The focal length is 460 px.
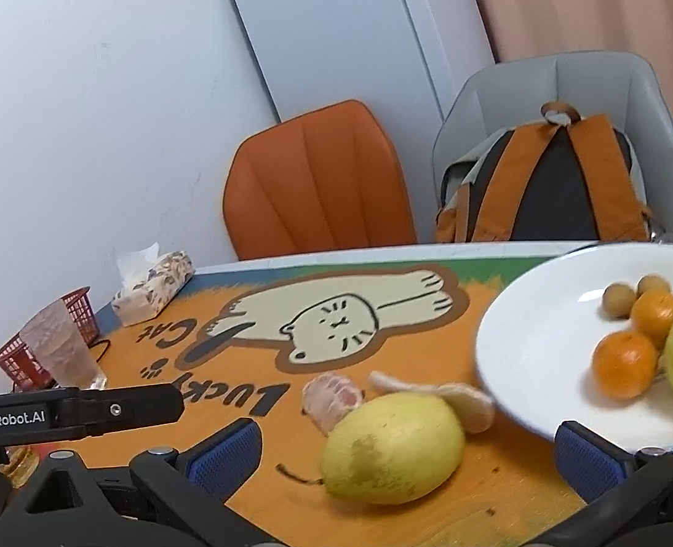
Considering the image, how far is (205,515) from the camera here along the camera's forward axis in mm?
66

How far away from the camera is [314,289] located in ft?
1.82

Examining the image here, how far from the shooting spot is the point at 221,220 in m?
1.18

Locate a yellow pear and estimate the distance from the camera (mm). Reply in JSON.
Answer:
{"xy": [392, 448], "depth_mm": 220}

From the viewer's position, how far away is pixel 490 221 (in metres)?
0.67

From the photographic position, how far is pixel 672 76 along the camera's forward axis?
39.07 inches

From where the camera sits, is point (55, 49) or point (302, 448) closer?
point (302, 448)

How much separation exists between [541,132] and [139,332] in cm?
71.7

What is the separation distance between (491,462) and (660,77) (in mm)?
1348

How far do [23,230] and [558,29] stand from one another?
148.2 centimetres

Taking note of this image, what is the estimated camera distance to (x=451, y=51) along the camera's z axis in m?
1.00

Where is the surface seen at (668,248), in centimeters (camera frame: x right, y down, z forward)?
(25.2, -2.5, 28.7)

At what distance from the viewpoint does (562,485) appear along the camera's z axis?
8.26 inches

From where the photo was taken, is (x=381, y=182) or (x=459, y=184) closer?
(x=459, y=184)

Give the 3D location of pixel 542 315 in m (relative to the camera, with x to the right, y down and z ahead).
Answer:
(0.151, 0.030, 0.313)

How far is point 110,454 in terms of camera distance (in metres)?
0.41

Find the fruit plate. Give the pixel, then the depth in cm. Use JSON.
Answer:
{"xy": [540, 331], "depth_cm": 30.5}

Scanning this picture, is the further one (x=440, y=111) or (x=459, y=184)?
(x=440, y=111)

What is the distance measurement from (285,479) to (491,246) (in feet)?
1.07
